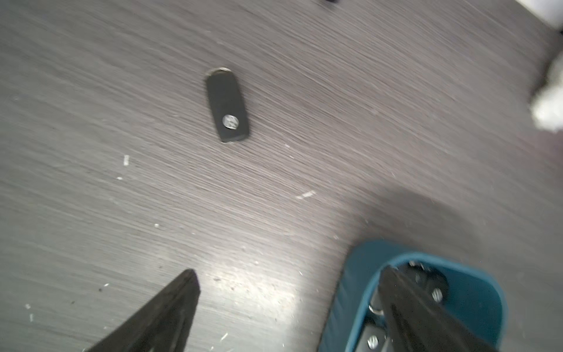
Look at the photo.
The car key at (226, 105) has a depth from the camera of 19.1 centimetres.
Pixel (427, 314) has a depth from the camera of 6.7 centimetres.
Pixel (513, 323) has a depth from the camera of 28.7 centimetres.
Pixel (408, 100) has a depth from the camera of 24.3 centimetres.
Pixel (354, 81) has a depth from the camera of 23.0 centimetres.
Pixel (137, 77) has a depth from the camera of 19.3 centimetres.
